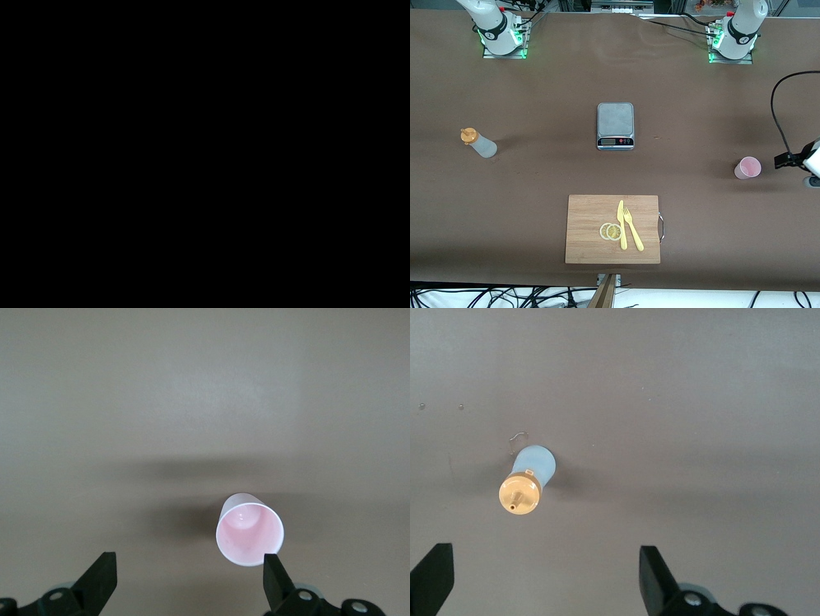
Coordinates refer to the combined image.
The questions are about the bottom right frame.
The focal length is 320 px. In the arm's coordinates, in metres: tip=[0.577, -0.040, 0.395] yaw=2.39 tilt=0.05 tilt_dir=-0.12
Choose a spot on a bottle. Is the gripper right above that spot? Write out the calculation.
Bottle: at (526, 482)
Spot straight below the gripper: (570, 437)
Gap right in the image ≈ -0.053 m
Gap up in the image ≈ -0.036 m
Image right, in the arm's axes = (cos(yaw), sin(yaw)) = (cos(2.39), sin(2.39)) = (-0.731, 0.683)
Image up, in the arm's axes = (-sin(yaw), cos(yaw)) = (-0.683, -0.731)
Move = gap right × image right + gap up × image up = -0.053 × (-0.731, 0.683) + (-0.036) × (-0.683, -0.731) = (0.063, -0.010) m
New position = tip + move = (0.577, -0.040) + (0.063, -0.010) = (0.640, -0.050) m
Length of the move = √(0.063² + (-0.010)²) = 0.064 m
Lined up (within 0.02 m)? 0.064 ≥ 0.02, so no
